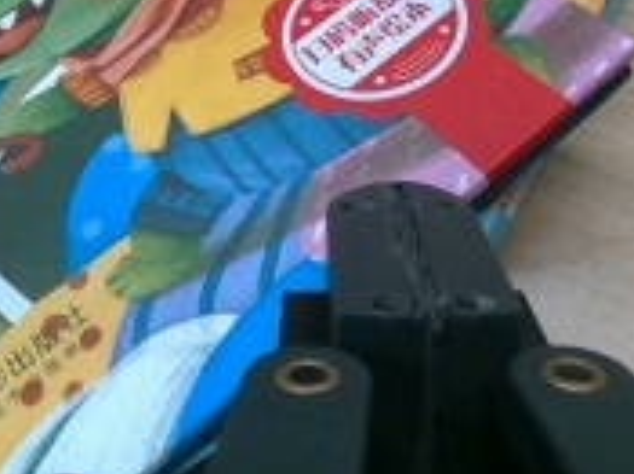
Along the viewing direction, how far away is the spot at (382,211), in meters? Depth: 0.091 meters.
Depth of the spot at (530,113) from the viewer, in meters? Close to 0.100 meters.
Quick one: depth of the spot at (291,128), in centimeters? Roughly 10.8 centimeters.
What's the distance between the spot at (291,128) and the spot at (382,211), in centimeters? Close to 2.3 centimeters.
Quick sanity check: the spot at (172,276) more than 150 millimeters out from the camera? No.
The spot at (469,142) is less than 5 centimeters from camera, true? No.
